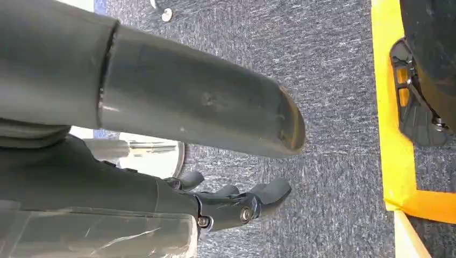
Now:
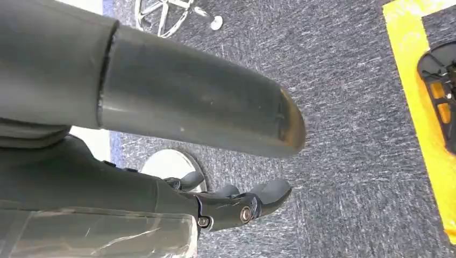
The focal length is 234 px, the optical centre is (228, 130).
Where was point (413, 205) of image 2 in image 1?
[363, 176]
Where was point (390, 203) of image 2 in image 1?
[344, 173]
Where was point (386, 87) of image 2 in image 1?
[360, 69]
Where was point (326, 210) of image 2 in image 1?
[289, 176]
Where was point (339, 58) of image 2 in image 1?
[323, 35]
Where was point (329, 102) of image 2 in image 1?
[308, 77]
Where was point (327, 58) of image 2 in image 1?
[312, 34]
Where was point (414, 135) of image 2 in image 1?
[375, 115]
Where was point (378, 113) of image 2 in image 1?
[349, 92]
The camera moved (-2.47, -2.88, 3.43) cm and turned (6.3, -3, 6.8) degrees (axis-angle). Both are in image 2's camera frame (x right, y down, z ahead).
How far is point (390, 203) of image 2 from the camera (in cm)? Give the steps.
Same point in image 1: (344, 173)
Lens distortion: small
With the camera's turn undone = (344, 173) rotated by (-6.3, 3, -6.8) degrees = (369, 186)
Disparity in x = 369 − 390 = -21 px
Pixels from centre = 369 − 228 = 141 px
Depth = (focal length × move right − pixels from centre × move ahead) / disparity = (234 × (-2.47) − 141 × 3.43) / (-21) = (-577.98 − 483.63) / (-21) = -1061.61 / (-21) = 50.6 cm
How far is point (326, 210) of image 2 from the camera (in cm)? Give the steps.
Same point in image 1: (289, 176)
Lens distortion: small
With the camera's turn undone = (289, 176) rotated by (-6.3, 3, -6.8) degrees = (311, 196)
Disparity in x = 311 − 326 = -15 px
Pixels from centre = 311 − 228 = 83 px
Depth = (focal length × move right − pixels from centre × move ahead) / disparity = (234 × (-2.47) − 83 × 3.43) / (-15) = (-577.98 − 284.69) / (-15) = -862.67 / (-15) = 57.5 cm
